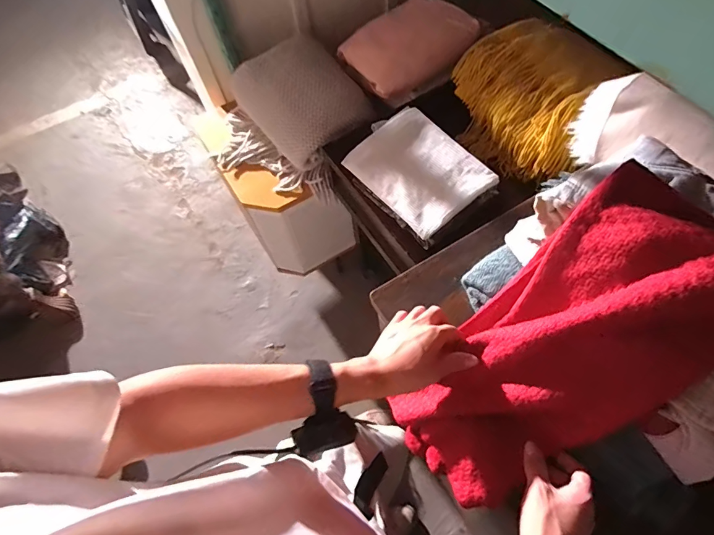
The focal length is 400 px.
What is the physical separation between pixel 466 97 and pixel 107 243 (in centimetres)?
171.4

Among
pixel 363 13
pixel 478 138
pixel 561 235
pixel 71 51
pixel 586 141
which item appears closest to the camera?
pixel 561 235

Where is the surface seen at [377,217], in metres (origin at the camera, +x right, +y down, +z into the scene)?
(0.057, -0.135, 1.083)

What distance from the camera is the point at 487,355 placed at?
0.51 metres

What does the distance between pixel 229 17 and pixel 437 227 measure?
870mm

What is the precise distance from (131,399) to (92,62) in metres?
2.50

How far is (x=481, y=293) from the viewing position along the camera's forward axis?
0.60 m

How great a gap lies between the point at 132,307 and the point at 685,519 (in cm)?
238.4

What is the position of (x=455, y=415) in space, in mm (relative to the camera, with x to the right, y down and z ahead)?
(131, 196, 530)

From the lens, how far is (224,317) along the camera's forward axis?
177.7cm

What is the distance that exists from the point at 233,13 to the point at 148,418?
1184mm

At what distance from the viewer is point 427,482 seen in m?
1.40

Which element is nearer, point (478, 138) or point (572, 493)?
point (572, 493)

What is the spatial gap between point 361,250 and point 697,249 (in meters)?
1.31

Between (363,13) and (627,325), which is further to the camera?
(363,13)

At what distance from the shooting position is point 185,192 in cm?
206.0

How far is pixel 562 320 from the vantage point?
0.45m

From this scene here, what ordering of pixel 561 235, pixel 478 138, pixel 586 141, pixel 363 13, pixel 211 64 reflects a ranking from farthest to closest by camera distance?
pixel 363 13 → pixel 211 64 → pixel 478 138 → pixel 586 141 → pixel 561 235

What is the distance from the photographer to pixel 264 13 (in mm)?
1257

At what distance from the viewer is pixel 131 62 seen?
2318 mm

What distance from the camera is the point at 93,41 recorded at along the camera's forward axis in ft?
7.05

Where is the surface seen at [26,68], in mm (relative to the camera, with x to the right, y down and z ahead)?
(-1651, -1001, 2118)
